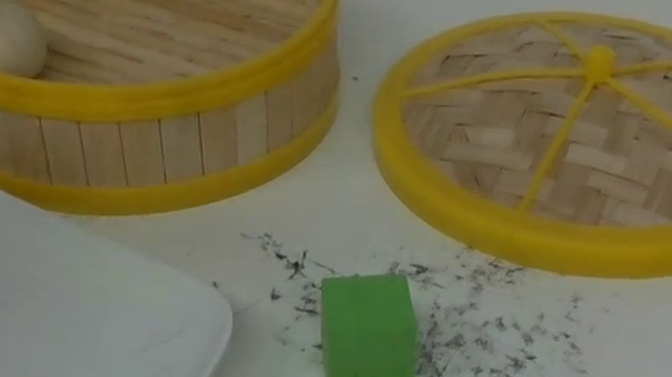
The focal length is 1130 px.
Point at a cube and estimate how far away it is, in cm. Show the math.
Location: (366, 307)
Endpoints: (322, 336), (418, 332)
Size in the image = √((418 − 322)² + (336 − 332)²) = 96 px
Physical size ≈ 3.7 cm
Distance from the camera = focal length × physical size ÷ size in the image = 1130 × 3.7 ÷ 96 = 43.6 cm
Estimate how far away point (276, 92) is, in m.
0.537
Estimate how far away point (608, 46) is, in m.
0.597
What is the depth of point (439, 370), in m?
0.469
